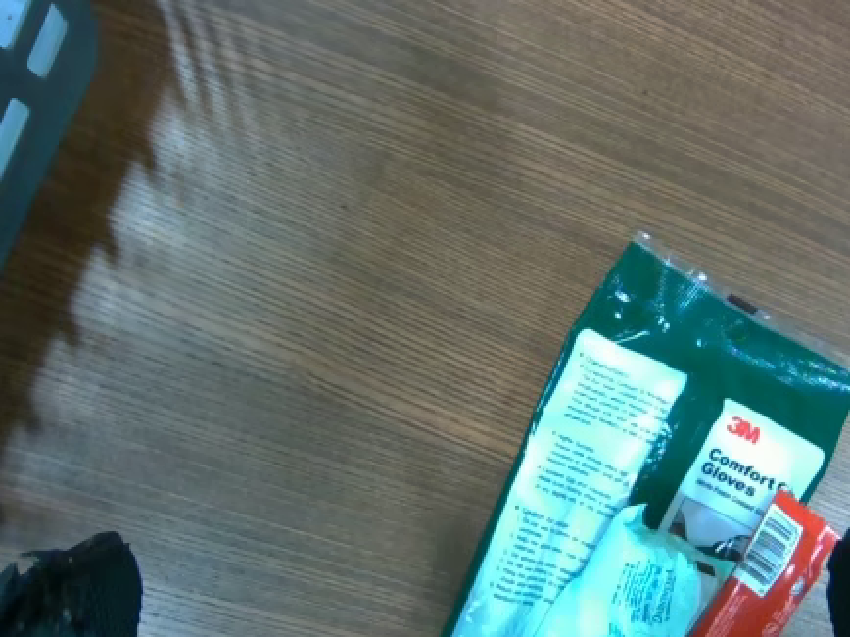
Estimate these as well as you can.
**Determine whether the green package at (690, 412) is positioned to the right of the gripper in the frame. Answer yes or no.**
yes

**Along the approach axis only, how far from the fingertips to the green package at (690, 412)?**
approximately 0.160 meters

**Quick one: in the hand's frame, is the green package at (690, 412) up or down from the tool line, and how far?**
0.074 meters down

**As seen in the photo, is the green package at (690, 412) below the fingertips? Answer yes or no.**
no

